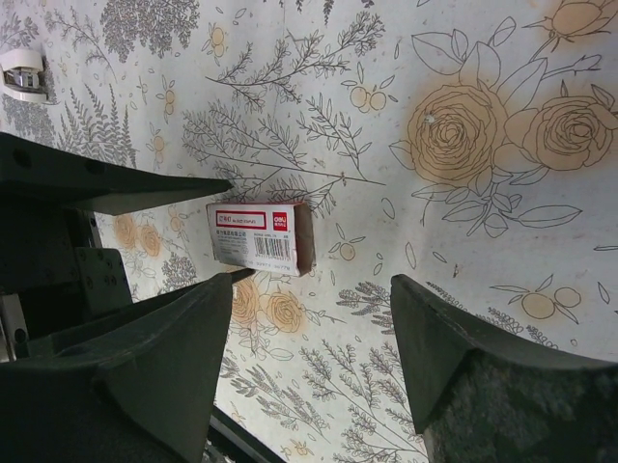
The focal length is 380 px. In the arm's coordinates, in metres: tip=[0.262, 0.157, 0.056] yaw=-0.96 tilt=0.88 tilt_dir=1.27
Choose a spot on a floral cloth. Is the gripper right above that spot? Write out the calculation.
Floral cloth: pixel (440, 130)
Spot straight below the gripper: (373, 254)
Gap right in the image: about 0.030 m
Gap up in the image: about 0.059 m
Image right, in the arm's axes = (cos(yaw), sin(yaw)) = (cos(-0.96), sin(-0.96)) = (0.574, -0.819)
Image up, in the arm's axes = (-sin(yaw), cos(yaw)) = (0.819, 0.574)
Move = gap right * image right + gap up * image up = 0.030 * (0.574, -0.819) + 0.059 * (0.819, 0.574) = (0.066, 0.009) m
Target = tip + move = (0.262, 0.157) + (0.066, 0.009) = (0.328, 0.166) m
Distance to move = sqrt(0.066^2 + 0.009^2) = 0.067 m
Lined up (within 0.02 m)? 0.067 >= 0.02, so no
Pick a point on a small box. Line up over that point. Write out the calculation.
Small box: pixel (261, 236)
Spot straight below the gripper: (373, 254)
Gap right in the image: about -0.059 m
Gap up in the image: about 0.005 m
Image right, in the arm's axes = (cos(yaw), sin(yaw)) = (cos(-0.96), sin(-0.96)) = (0.574, -0.819)
Image up, in the arm's axes = (-sin(yaw), cos(yaw)) = (0.819, 0.574)
Move = gap right * image right + gap up * image up = -0.059 * (0.574, -0.819) + 0.005 * (0.819, 0.574) = (-0.030, 0.051) m
Target = tip + move = (0.262, 0.157) + (-0.030, 0.051) = (0.232, 0.208) m
Distance to move = sqrt((-0.030)^2 + 0.051^2) = 0.059 m
Lined up to begin with (within 0.02 m)? 0.059 >= 0.02, so no
